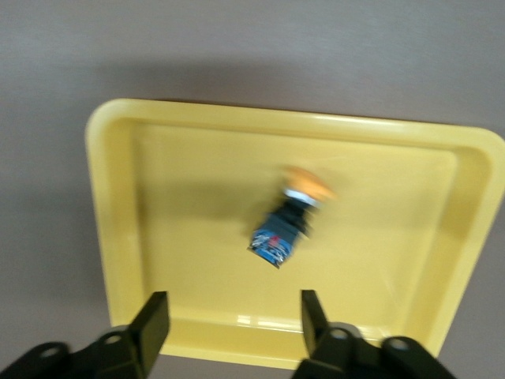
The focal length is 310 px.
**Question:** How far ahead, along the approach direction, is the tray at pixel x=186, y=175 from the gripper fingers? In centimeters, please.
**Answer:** 12.1 centimeters in the pointing direction.

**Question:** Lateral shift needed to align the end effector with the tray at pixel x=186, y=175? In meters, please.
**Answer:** 0.049 meters to the left, roughly.

